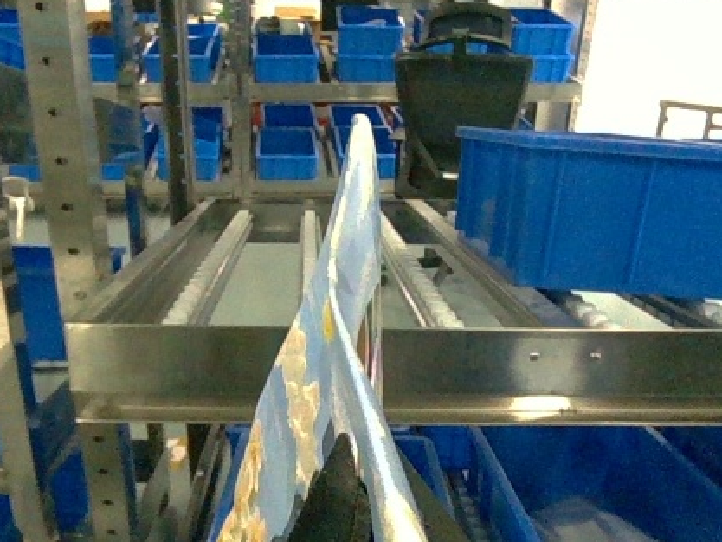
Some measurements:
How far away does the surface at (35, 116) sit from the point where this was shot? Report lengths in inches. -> That's 26.4 in.
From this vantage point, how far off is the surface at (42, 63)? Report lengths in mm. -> It's roughly 654 mm from the lens.
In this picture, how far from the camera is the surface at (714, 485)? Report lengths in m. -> It's roughly 1.126 m from the lens.
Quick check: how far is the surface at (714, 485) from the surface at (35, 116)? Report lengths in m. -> The distance is about 1.104 m.
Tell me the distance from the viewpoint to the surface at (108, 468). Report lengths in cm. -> The camera is 85.6 cm from the surface at (108, 468).
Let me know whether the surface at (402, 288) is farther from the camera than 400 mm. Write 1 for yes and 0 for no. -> 1
